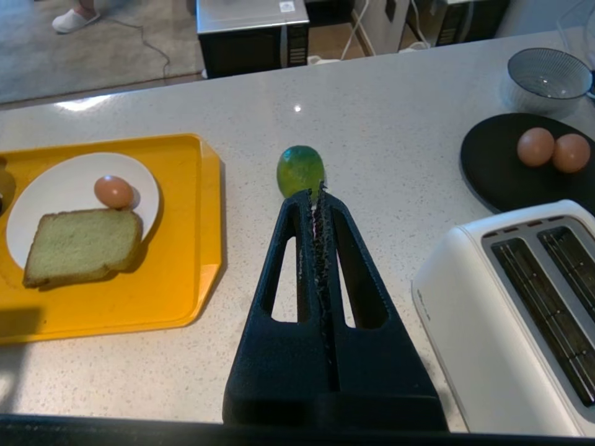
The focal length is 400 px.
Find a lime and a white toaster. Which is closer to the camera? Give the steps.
Lime: at (300, 170), depth: about 50.7 cm
White toaster: at (550, 310), depth: about 30.7 cm
Depths: 30.7 < 50.7
Answer: white toaster
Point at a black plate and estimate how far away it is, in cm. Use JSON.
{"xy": [542, 179], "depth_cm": 53.8}
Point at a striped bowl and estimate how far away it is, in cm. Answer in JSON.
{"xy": [548, 77], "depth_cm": 60.3}
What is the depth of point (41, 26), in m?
2.178
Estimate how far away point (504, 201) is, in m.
0.522
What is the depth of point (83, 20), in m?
2.143
